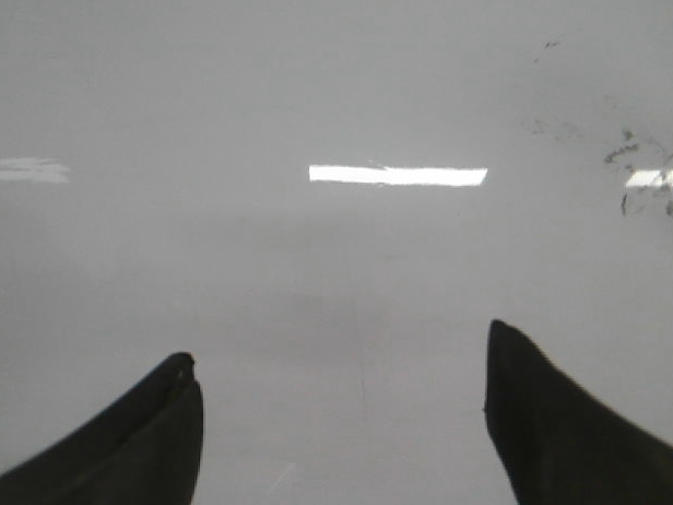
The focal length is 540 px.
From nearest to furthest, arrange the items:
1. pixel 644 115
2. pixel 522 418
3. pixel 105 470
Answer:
pixel 105 470, pixel 522 418, pixel 644 115

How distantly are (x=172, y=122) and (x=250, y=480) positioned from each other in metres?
0.262

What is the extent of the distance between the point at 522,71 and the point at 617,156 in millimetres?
87

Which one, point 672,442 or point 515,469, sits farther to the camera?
point 672,442

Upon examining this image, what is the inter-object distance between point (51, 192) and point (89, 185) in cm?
2.7

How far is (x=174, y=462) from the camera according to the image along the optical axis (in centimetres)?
10.0

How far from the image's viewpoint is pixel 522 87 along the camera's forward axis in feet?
1.201

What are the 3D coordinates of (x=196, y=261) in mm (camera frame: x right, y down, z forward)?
(-100, 7, 383)

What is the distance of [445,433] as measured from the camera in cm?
38.7

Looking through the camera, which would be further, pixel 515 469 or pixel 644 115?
pixel 644 115

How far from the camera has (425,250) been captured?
37.6 centimetres

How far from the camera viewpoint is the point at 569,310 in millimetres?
378

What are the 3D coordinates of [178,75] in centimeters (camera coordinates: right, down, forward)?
(-10.9, -12.1, 36.9)

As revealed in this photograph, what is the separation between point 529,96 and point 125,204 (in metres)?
0.290

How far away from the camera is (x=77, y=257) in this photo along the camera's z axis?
0.387 meters

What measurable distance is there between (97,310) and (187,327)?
0.216 feet

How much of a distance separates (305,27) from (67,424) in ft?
1.089

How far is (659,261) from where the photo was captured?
0.375 meters

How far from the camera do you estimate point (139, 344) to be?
392mm

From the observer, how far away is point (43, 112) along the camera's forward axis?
1.230 ft

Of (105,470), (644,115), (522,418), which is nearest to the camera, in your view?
(105,470)

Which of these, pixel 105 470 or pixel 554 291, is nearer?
pixel 105 470

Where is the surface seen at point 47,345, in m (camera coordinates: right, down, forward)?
(-0.210, 0.068, 0.395)
